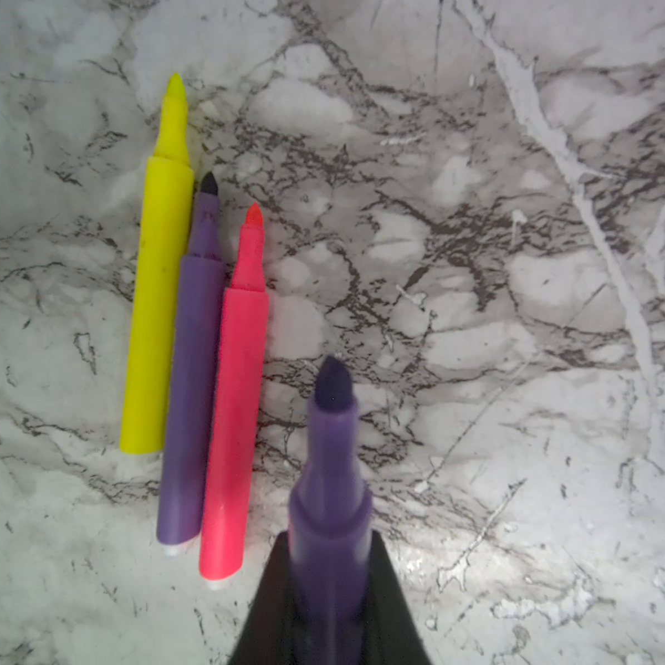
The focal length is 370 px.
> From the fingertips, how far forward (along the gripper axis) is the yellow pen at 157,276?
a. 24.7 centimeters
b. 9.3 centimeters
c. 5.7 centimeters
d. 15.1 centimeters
c
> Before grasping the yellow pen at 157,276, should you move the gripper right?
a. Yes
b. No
b
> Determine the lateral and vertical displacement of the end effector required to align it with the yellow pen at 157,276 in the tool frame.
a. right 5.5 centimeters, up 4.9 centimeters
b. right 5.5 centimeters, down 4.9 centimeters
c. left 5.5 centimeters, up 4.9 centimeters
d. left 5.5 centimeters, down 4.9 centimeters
c
